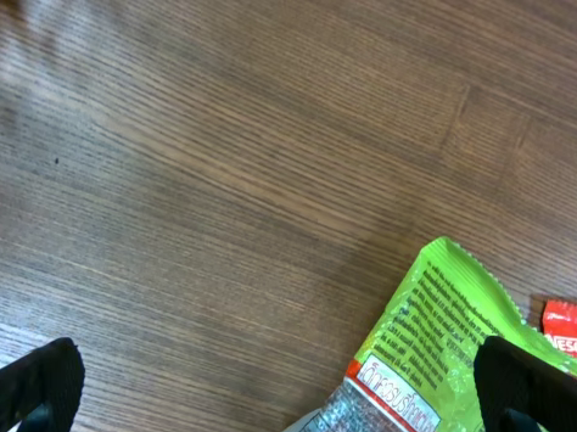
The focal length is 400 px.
Prompt: Which way should the camera turn, left or right, for the red sachet seen at (573, 323) to still be visible after whatever is at the centre of the current view has left the frame?
Response: right

Prompt: Listing them left to right as the camera sees them, which should I name first, the green packet seen at (452, 308) or the red sachet seen at (573, 323)?
Response: the green packet

